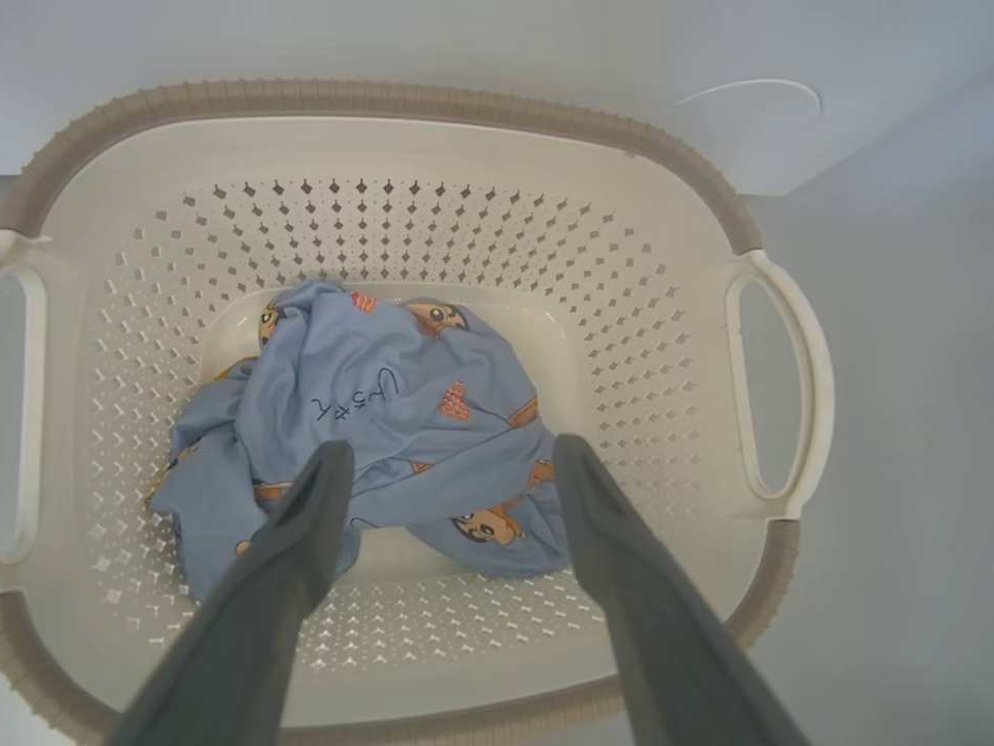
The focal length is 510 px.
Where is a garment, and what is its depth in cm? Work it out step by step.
Pixel: (387, 376)
Edges: (171, 445), (540, 419)
Size in the image = √((540 - 171)² + (445 - 419)²) = 370 px
Actual size ≈ 19.5 cm
Distance = focal length × actual size / size in the image = 510 × 19.5 / 370 = 26.9 cm
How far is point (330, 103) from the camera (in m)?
0.194
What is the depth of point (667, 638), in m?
0.062
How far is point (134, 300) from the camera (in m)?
0.219
